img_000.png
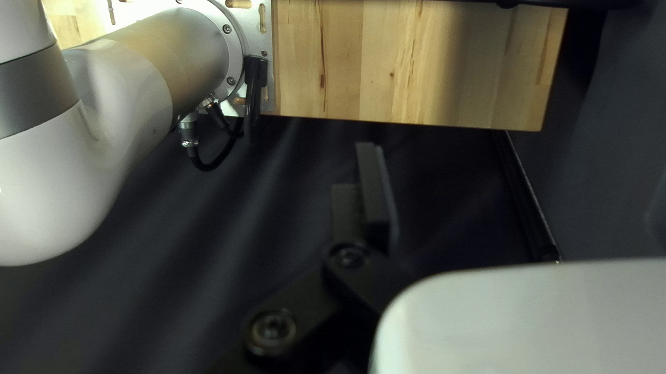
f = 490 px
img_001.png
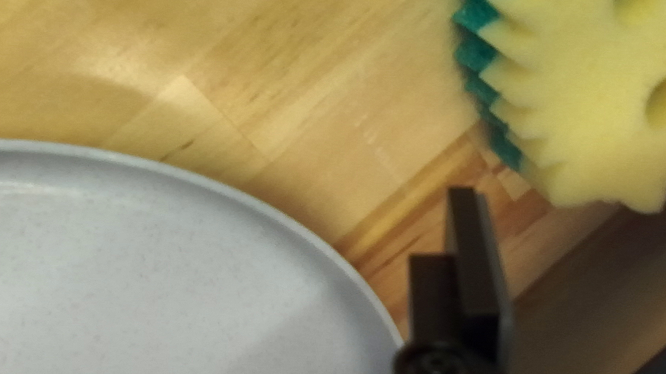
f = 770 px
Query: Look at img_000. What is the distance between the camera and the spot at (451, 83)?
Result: 50.4 centimetres
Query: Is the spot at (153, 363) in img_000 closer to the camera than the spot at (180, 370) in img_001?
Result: nope
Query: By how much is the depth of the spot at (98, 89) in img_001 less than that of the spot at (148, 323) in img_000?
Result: 36.7 centimetres
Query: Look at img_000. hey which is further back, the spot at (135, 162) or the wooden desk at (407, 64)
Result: the wooden desk at (407, 64)
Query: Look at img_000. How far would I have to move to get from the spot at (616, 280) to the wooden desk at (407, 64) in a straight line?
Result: 44.7 centimetres
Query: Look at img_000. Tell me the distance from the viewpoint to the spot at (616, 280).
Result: 7.7 centimetres
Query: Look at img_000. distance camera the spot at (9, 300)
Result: 57.4 centimetres
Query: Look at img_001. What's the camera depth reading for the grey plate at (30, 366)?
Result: 21.8 centimetres
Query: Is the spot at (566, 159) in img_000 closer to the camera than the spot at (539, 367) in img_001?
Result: nope
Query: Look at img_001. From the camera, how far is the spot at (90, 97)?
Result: 19.5 centimetres
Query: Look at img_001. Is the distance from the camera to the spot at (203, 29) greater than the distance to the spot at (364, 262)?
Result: nope
